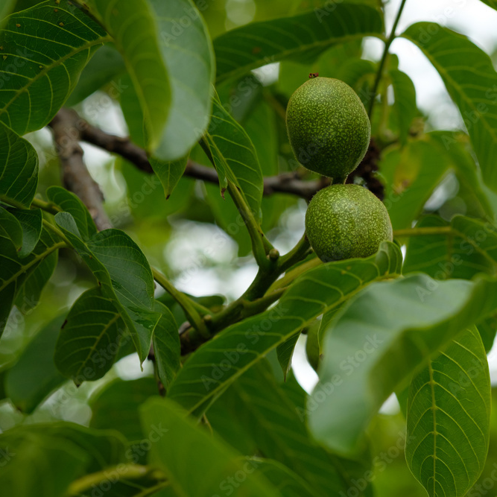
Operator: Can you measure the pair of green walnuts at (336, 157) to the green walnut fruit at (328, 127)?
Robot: Somewhere around 1.6 cm.
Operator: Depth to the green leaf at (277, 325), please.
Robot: It's roughly 38.3 cm from the lens.
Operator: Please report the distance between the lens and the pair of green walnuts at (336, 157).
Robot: That's 45.6 cm.
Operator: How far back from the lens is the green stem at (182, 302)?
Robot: The green stem at (182, 302) sits about 48.6 cm away.
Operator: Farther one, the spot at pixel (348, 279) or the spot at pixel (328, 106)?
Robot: The spot at pixel (328, 106) is deeper.
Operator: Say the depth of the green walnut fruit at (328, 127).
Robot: About 44.9 cm.
